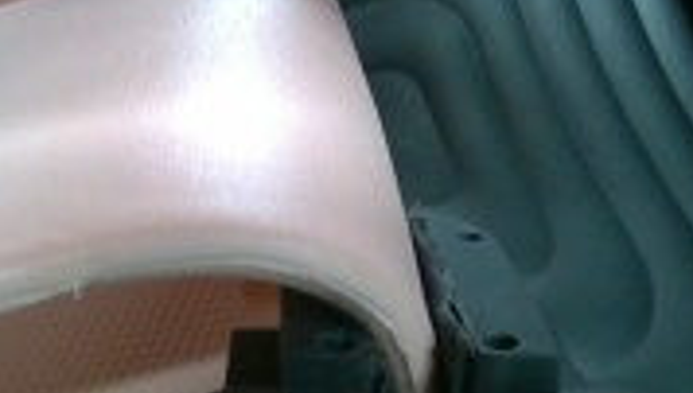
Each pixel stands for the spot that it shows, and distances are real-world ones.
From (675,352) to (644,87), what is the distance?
0.254 feet

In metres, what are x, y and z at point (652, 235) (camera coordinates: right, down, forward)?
(0.077, 0.010, 0.220)

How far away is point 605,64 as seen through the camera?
0.244m

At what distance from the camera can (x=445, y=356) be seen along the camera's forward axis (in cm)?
8.6

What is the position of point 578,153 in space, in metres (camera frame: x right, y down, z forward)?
(0.062, -0.011, 0.233)

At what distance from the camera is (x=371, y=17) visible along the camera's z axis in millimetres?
244

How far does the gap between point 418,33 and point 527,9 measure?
3.3 centimetres

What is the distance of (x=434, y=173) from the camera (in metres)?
0.231

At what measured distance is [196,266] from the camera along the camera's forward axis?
0.079 meters

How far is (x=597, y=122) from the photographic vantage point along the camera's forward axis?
0.237 meters

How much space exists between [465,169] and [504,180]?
11mm

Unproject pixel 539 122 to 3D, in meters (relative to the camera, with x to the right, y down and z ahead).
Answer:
(0.053, -0.020, 0.237)

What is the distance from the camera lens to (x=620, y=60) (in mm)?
245

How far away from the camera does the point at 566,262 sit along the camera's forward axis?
21.6cm

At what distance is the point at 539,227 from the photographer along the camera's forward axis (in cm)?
22.2
